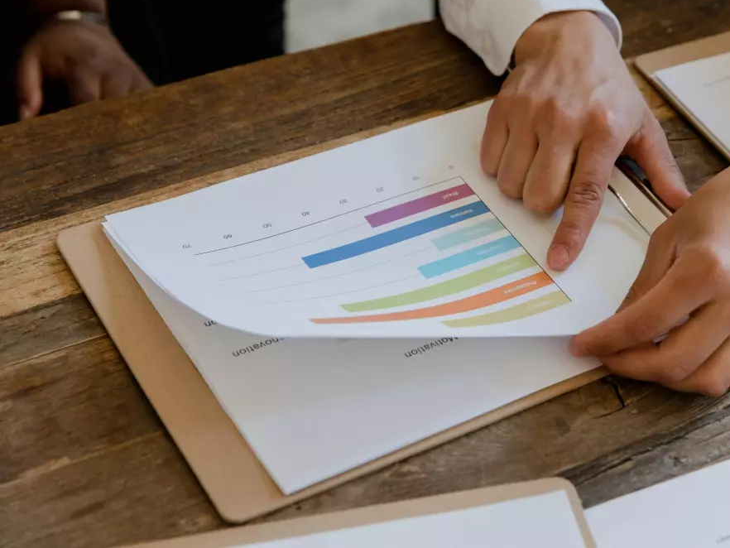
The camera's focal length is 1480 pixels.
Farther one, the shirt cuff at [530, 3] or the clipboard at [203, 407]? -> It's the shirt cuff.
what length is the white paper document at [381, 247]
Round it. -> 0.29 metres.
